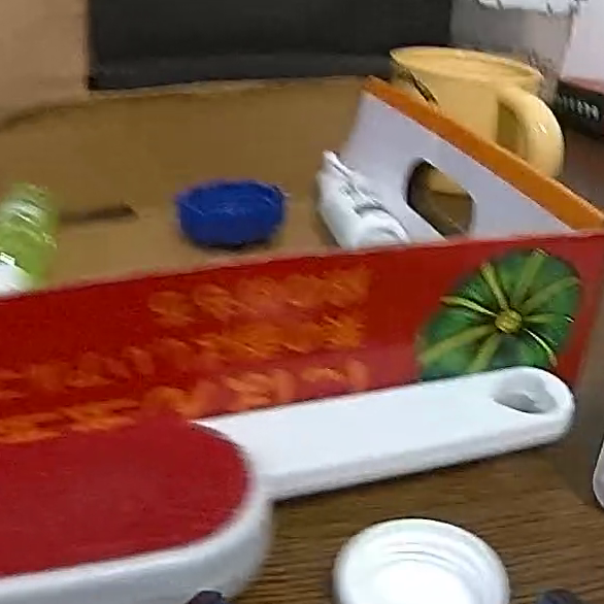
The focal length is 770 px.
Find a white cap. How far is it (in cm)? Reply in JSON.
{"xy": [421, 592], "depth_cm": 18.0}
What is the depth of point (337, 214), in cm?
35.4
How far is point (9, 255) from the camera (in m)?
0.288
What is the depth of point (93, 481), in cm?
18.5
